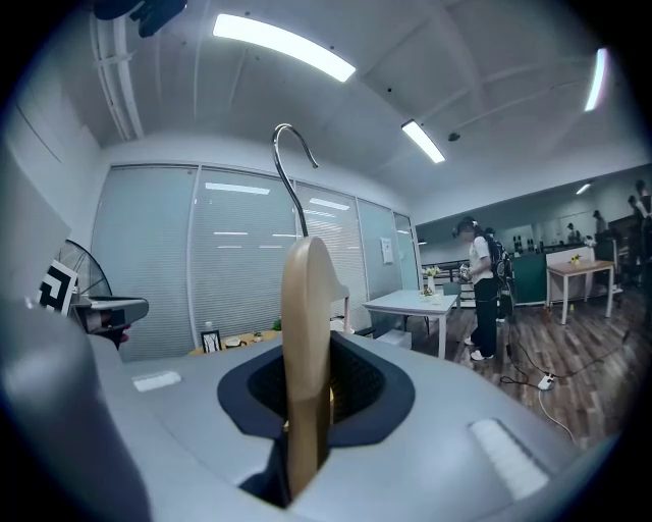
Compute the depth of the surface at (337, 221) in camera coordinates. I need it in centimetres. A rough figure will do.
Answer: 204cm
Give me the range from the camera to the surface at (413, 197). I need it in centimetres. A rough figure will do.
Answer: 325cm
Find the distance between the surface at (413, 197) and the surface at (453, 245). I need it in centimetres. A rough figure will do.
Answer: 170cm
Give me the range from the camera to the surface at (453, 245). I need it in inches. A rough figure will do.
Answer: 132in
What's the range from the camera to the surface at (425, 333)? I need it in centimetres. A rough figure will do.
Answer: 205cm
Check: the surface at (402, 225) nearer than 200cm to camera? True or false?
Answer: false
